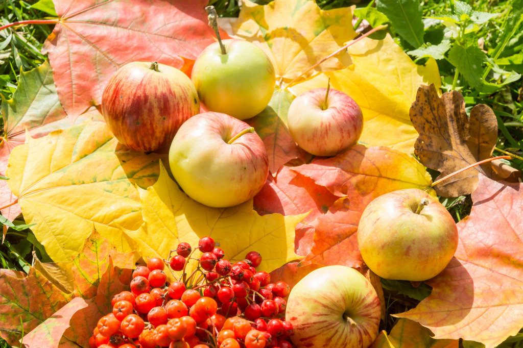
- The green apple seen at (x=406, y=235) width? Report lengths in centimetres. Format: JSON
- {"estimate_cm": 6.3}
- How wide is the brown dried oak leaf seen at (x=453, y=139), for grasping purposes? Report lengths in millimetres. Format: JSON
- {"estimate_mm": 63}
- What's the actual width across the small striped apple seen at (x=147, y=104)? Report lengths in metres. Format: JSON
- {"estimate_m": 0.066}
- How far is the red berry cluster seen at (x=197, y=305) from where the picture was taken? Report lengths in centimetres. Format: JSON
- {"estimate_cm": 32.4}
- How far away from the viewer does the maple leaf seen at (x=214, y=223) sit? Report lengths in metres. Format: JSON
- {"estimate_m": 0.394}
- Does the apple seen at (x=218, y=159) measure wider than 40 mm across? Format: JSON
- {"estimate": true}
